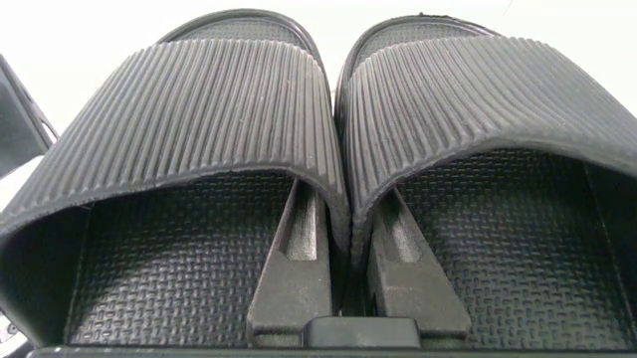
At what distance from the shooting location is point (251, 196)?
10.5 centimetres

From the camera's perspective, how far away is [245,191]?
10.5 centimetres

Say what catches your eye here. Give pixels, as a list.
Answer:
- black slippers [219, 118]
